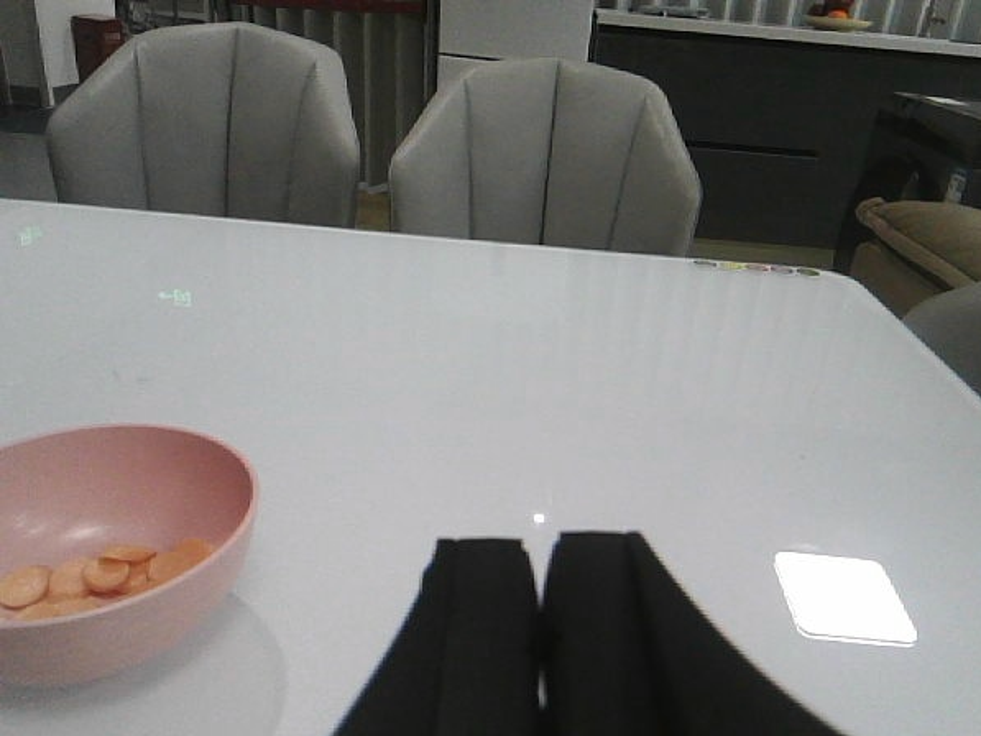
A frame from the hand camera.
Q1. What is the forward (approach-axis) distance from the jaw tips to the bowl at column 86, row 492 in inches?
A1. about 9.2 in

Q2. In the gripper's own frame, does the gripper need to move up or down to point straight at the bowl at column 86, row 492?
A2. down

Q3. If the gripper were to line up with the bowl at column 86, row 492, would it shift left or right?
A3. left

